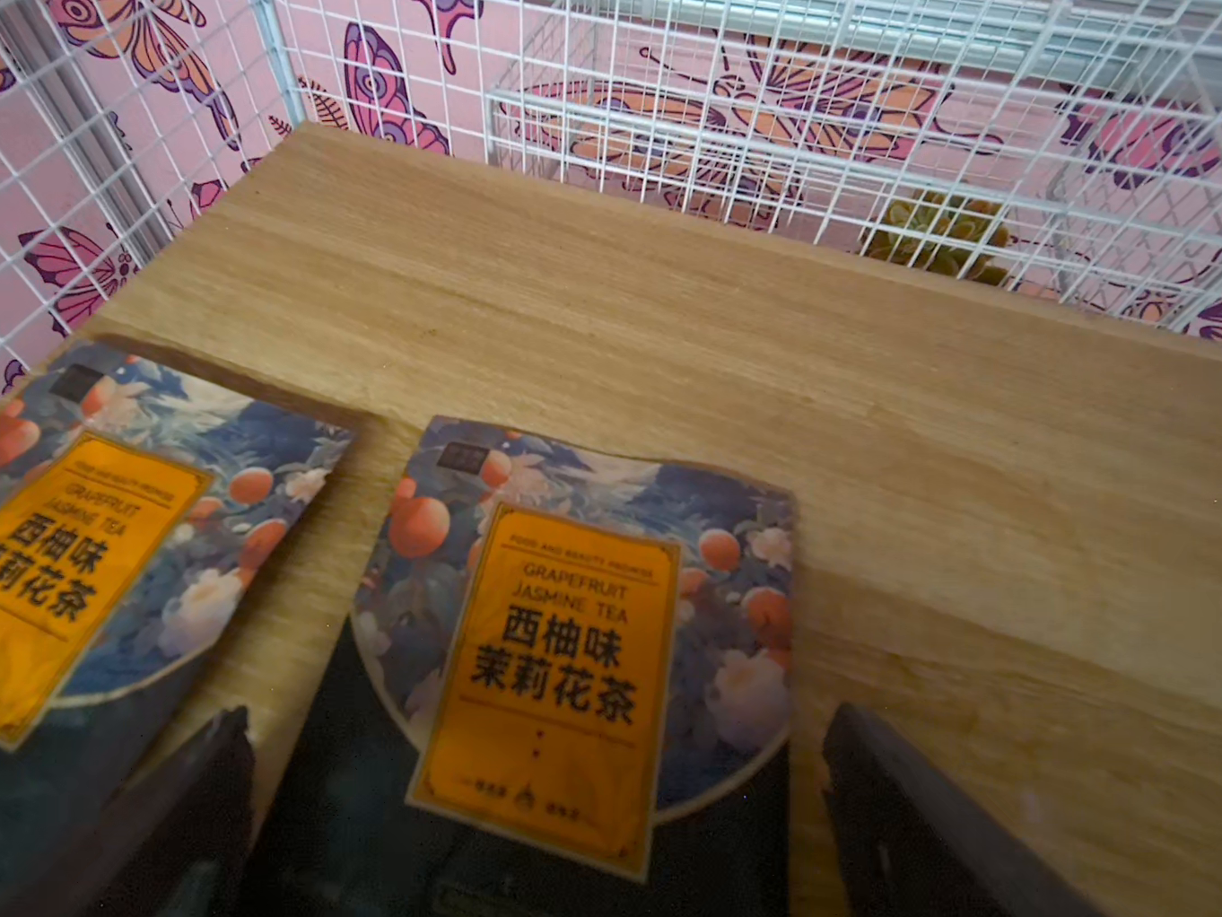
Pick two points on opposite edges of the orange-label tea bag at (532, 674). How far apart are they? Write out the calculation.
Actual size ≈ 3.7 cm
Edge pixels: (451, 650), (662, 713)
Apparent size = √((662 − 451)² + (713 − 650)²) = 220 px
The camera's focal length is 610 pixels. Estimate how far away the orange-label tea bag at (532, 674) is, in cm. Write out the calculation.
Distance from the camera = focal length × actual size / apparent size = 610 × 3.7 / 220 = 10.3 cm
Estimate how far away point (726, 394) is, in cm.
14.4
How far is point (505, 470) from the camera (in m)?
0.129
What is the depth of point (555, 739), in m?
0.098
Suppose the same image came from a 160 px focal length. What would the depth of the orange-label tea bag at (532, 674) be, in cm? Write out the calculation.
Distance from the camera = focal length × actual size / apparent size = 160 × 3.7 / 220 = 2.7 cm
